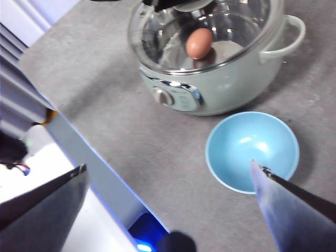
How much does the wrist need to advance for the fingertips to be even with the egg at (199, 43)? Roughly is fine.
12 inches

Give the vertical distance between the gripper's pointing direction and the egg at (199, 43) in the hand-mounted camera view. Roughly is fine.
2 inches up

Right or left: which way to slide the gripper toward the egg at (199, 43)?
Right

